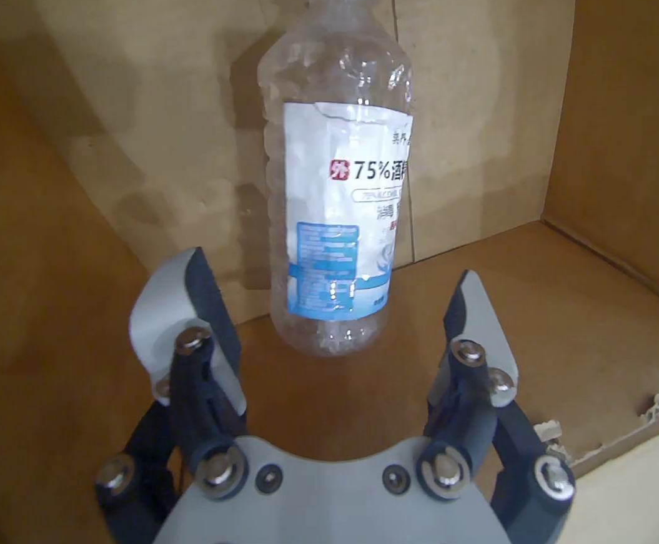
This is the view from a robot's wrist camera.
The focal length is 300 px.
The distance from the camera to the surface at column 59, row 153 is 14.0 cm.
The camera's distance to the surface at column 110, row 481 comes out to 6.8 cm.
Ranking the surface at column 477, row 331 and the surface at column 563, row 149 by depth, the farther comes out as the surface at column 563, row 149.
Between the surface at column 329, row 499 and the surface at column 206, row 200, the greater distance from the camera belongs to the surface at column 206, row 200.
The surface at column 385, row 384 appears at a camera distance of 16.1 cm.
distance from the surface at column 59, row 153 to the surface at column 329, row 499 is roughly 18.7 cm
